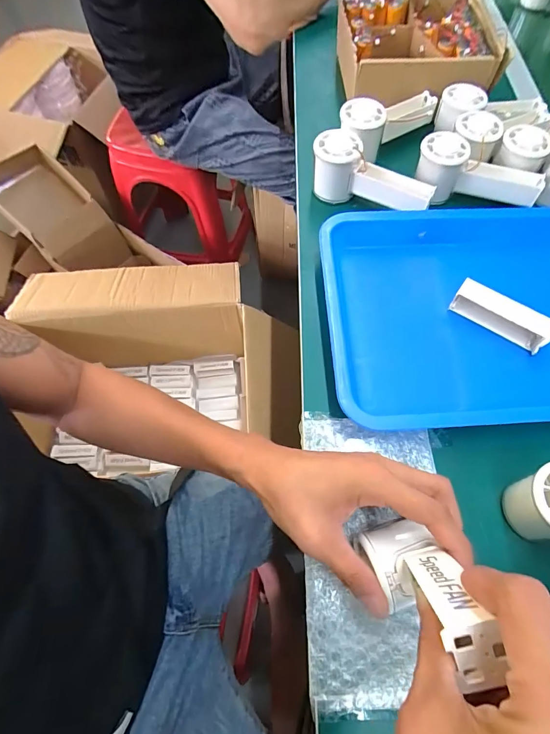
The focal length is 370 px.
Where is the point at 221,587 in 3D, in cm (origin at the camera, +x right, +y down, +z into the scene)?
(-6.7, 29.1, 45.8)

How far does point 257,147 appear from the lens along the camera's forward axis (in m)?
0.93

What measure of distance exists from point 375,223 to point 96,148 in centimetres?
120.6

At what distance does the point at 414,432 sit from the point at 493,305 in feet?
0.54

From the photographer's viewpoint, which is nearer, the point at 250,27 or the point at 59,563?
the point at 59,563

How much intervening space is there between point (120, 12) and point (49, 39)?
1.25 m

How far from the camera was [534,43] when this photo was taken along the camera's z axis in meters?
0.84

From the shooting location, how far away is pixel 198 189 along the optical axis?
3.721 ft

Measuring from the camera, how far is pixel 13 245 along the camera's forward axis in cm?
125.3

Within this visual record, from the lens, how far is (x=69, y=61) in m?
1.62

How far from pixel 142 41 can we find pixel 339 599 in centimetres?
102.5

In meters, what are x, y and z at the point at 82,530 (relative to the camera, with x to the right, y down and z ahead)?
(-0.167, 0.147, 0.325)

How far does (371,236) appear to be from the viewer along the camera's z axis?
17.47 inches

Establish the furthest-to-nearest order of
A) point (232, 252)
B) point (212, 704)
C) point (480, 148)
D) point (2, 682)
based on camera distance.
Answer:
point (232, 252), point (480, 148), point (212, 704), point (2, 682)

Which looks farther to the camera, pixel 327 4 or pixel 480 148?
pixel 327 4

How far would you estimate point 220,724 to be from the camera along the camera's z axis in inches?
15.84

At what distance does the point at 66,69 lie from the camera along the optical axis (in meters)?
1.61

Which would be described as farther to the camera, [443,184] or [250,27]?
[250,27]

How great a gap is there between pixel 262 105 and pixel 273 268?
44.3cm

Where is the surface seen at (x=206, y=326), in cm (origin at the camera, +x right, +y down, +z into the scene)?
(-14.7, -8.0, 86.7)

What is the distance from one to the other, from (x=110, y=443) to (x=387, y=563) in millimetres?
281

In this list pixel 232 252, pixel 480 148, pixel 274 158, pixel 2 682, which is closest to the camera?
pixel 2 682

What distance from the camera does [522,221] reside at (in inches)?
17.16
